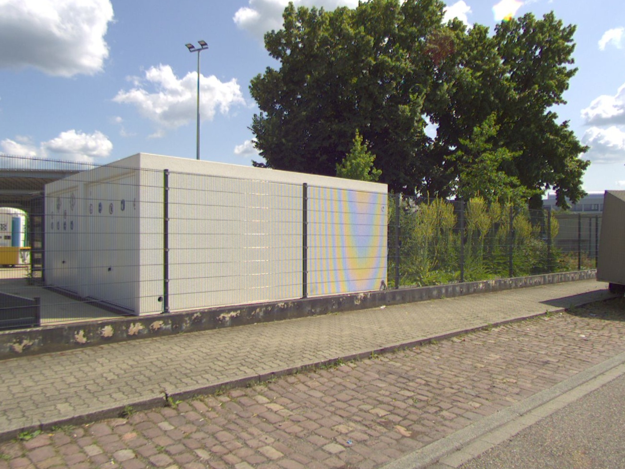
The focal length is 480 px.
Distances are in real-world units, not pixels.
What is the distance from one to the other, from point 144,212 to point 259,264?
7.61ft

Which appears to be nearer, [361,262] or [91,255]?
[91,255]

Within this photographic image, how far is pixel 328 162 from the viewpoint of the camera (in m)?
22.6

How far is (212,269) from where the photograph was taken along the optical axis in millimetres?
7995

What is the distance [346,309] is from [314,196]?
2.35 m

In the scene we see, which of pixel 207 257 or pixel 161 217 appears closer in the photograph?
pixel 161 217

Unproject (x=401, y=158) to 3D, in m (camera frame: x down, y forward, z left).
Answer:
(-3.19, 20.94, -3.84)

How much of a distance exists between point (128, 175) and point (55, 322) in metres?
2.57

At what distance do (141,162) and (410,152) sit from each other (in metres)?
15.1

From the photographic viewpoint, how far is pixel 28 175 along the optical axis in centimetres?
2038

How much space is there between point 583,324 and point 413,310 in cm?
298

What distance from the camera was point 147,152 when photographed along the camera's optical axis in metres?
7.24

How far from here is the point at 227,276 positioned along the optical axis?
8.21m

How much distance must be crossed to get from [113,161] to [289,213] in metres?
3.26

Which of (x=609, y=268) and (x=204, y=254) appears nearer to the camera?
(x=204, y=254)

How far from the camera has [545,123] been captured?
22.3 metres

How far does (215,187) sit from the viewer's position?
8.04 metres

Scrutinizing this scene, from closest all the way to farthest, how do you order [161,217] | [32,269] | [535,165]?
[161,217] → [32,269] → [535,165]

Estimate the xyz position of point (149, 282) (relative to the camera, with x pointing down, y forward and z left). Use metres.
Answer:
(0.71, 7.21, 2.50)

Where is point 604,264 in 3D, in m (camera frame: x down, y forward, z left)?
(0.68, 11.60, -6.92)

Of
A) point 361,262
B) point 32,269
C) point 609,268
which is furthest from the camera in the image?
point 32,269

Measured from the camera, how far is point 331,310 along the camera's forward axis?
8316 millimetres

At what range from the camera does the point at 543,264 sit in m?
16.8
